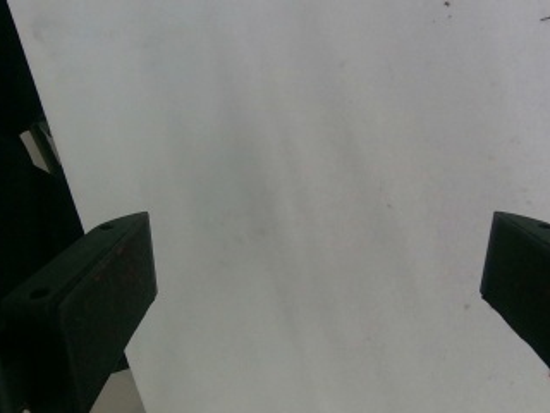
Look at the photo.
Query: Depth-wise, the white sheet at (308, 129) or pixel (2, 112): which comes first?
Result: That's the white sheet at (308, 129).
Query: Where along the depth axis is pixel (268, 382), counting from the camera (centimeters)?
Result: Roughly 18.2 centimeters.
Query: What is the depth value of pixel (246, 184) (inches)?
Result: 6.8 inches, roughly.
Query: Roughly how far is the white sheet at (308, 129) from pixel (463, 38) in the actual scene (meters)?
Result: Around 0.076 meters, point to point.
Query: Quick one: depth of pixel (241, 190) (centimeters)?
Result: Close to 17.3 centimeters.
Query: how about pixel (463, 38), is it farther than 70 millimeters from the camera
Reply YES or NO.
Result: YES
